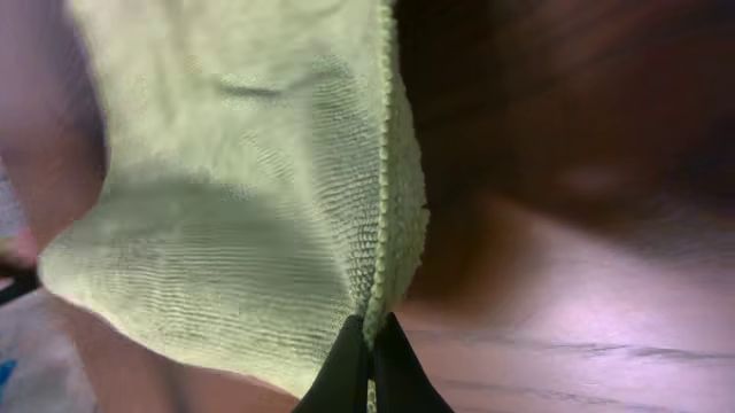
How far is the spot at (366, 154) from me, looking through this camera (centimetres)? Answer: 13.3
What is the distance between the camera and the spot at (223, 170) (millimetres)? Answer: 202
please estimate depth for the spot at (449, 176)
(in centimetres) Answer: 12.2
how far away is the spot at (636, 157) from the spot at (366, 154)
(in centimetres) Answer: 7.9
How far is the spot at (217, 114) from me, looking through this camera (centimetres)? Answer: 19.4
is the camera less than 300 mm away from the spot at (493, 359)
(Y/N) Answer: Y
